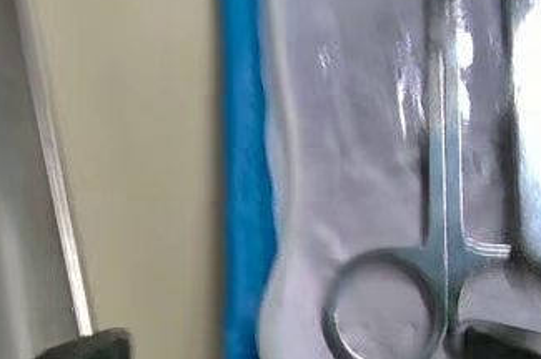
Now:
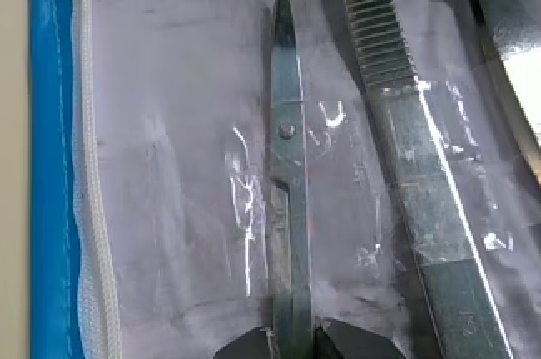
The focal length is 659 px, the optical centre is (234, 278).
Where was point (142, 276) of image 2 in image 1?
[314, 125]
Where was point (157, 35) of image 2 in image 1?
out of view
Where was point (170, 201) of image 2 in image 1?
[338, 71]
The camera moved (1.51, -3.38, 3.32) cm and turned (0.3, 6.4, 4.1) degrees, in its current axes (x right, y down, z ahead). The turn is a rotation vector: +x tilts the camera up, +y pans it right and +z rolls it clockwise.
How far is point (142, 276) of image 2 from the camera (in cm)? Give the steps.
In image 1: (314, 125)
Lens distortion: small
Without the rotation = (314, 125) rotated by (-0.3, -6.4, -4.1) degrees = (229, 127)
Parallax in y = 127 - 276 = -149 px
Pixels from centre = 127 - 278 = -151 px
Depth = (focal length · move down - pixels from centre · move ahead) / parallax = (659 · (-3.38) - (-151) · 3.32) / (-149) = (-2227.42 - (-501.32)) / (-149) = -1726.1 / (-149) = 11.6 cm
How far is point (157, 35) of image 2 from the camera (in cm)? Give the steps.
In image 1: out of view, so can't triangulate
Depth ≈ 13.2 cm
